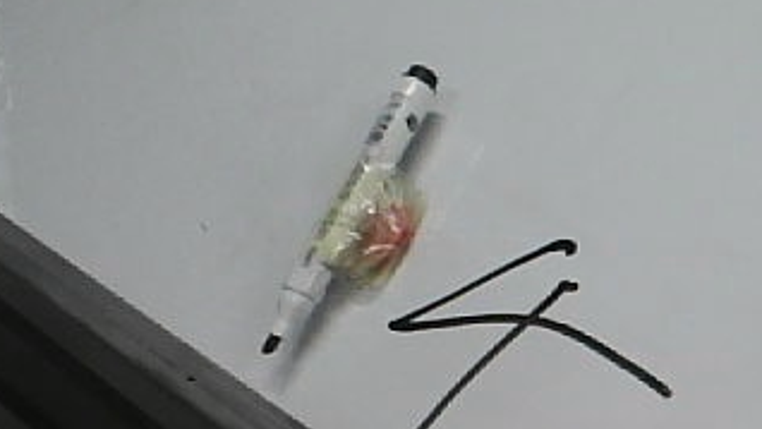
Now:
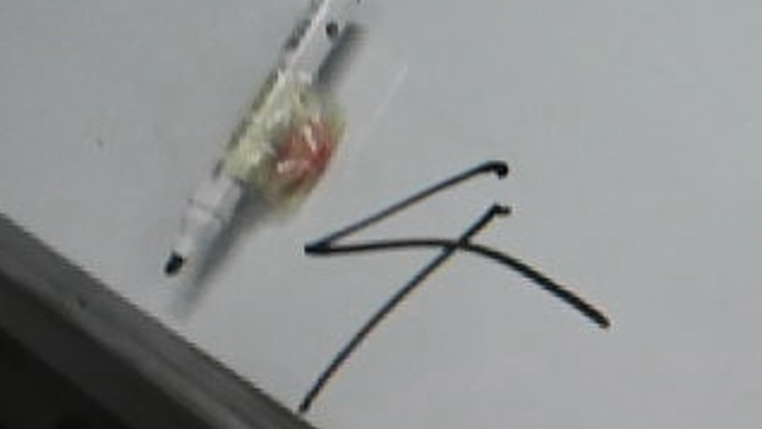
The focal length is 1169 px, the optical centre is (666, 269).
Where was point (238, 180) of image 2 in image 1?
[327, 265]
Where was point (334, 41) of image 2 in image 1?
[414, 132]
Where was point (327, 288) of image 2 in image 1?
[410, 362]
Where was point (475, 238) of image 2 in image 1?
[545, 312]
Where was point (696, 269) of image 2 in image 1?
[747, 341]
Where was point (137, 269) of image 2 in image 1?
[239, 347]
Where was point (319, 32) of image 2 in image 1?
[400, 125]
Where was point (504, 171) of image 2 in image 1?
[572, 248]
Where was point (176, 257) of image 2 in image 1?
[273, 337]
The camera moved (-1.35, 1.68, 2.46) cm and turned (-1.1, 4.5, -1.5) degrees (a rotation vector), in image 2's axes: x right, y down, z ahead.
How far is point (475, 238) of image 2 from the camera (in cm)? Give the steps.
In image 1: (545, 312)
Lens distortion: small
Without the rotation = (545, 312) rotated by (1.1, -4.5, 1.5) degrees = (451, 285)
Disparity in y = 285 - 238 = 47 px
Pixels from centre = 285 - 269 = 16 px
Depth = (focal length * move down - pixels from centre * move ahead) / disparity = (1169 * 1.68 - 16 * 2.46) / 47 = (1963.92 - 39.36) / 47 = 1924.56 / 47 = 40.9 cm
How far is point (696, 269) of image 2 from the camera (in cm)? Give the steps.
In image 1: (747, 341)
Lens distortion: small
Without the rotation = (747, 341) rotated by (1.1, -4.5, 1.5) degrees = (653, 319)
Disparity in y = 319 - 269 = 50 px
Pixels from centre = 319 - 269 = 50 px
Depth = (focal length * move down - pixels from centre * move ahead) / disparity = (1169 * 1.68 - 50 * 2.46) / 50 = (1963.92 - 123) / 50 = 1840.92 / 50 = 36.8 cm
